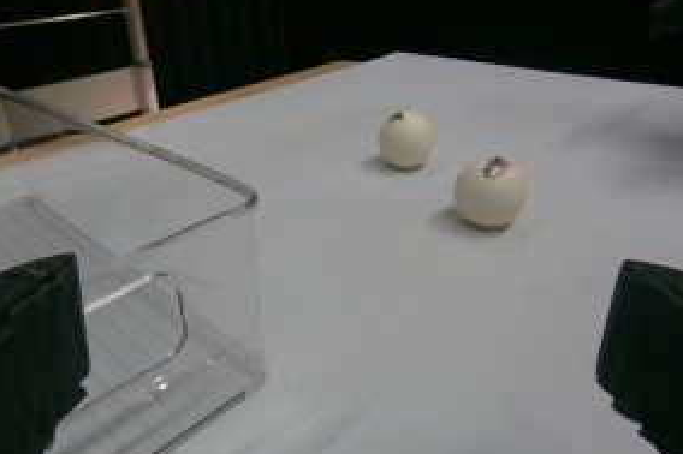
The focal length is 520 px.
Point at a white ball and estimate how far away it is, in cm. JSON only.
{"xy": [407, 130], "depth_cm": 36.1}
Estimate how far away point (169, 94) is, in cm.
199.2
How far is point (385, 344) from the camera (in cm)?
22.3
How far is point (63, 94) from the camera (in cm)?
164.1
